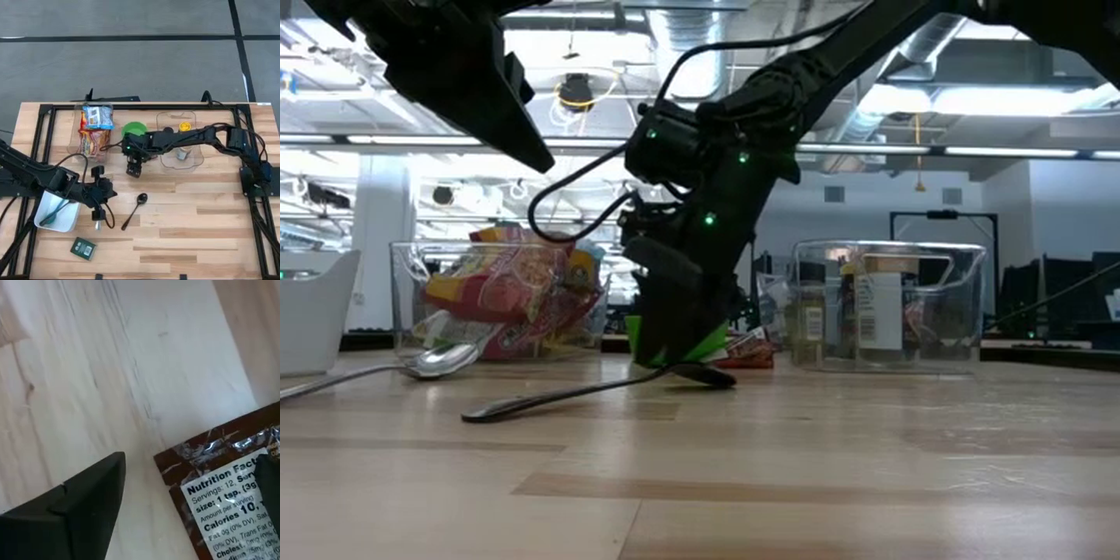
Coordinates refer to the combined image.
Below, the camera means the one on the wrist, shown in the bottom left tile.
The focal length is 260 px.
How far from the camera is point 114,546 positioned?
10.7 cm

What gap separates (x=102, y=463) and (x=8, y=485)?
5.1 cm

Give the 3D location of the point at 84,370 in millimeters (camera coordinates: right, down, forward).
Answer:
(-24, -21, 114)

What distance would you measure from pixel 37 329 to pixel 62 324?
1.1 centimetres

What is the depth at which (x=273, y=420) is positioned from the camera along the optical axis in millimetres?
97

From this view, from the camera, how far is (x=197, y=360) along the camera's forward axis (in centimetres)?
10.5

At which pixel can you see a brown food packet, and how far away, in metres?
(229,502), 0.098 metres

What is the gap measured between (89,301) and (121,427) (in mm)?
57

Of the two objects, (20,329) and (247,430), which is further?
(20,329)

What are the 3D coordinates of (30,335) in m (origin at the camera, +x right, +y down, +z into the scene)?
(-0.048, -0.037, 0.119)

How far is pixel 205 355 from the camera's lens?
0.104m

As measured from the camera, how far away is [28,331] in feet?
0.391

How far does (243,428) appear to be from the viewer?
3.89 inches

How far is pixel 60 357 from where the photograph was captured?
116mm

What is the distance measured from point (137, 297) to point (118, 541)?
10.3 centimetres

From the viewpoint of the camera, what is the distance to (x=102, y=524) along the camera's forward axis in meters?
0.082
